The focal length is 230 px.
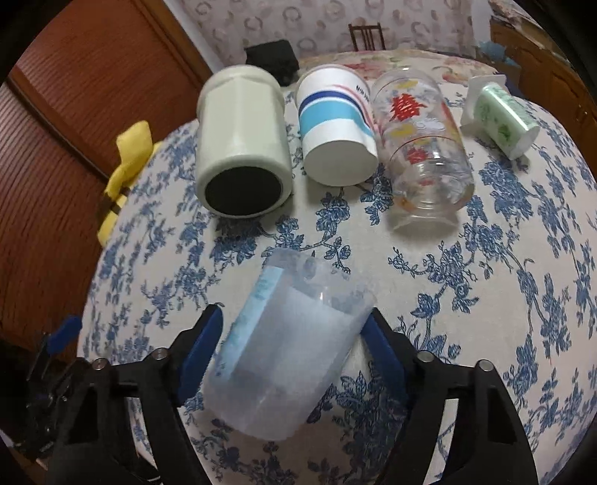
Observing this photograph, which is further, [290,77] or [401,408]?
[290,77]

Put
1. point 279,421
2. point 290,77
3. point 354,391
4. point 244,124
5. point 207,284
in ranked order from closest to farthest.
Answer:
point 279,421, point 354,391, point 244,124, point 207,284, point 290,77

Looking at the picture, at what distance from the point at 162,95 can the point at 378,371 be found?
1176 millimetres

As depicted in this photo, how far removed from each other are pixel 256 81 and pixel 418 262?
0.636 ft

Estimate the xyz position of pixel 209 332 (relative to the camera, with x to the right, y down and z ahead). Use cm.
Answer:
(-3.8, 3.8, 9.4)

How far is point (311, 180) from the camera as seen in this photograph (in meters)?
0.18

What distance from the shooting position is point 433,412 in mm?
44

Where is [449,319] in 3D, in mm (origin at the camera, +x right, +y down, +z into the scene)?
(90, 41, 105)

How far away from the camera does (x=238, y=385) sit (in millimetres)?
89

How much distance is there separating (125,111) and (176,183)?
2.492 feet

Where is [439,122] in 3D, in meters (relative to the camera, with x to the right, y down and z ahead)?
(0.086, -0.073, 0.100)

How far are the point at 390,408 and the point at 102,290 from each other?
34.6cm

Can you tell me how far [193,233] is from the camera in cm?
20.5

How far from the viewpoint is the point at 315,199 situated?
0.17 meters

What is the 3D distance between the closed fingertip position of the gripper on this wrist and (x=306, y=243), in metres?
0.05

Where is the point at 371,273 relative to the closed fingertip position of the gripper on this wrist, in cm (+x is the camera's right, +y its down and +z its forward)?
(4.7, -2.1, 0.5)

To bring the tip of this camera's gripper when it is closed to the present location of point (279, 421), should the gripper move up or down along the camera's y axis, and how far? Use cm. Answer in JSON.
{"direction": "down", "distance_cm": 4.5}

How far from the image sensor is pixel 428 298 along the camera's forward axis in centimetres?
11.5

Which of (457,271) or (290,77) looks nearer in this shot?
(457,271)

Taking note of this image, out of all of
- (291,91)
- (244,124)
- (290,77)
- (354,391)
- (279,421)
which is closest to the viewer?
(279,421)

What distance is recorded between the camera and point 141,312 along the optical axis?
187 millimetres

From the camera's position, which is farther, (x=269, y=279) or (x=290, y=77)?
(x=290, y=77)

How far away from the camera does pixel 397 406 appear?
9.5cm

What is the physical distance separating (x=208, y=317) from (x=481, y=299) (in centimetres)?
15.3

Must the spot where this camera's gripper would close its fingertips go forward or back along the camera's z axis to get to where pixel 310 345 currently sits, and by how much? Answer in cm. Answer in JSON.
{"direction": "back", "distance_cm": 3.6}

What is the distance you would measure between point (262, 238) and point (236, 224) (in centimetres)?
3.2

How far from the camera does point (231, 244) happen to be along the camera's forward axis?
18.2cm
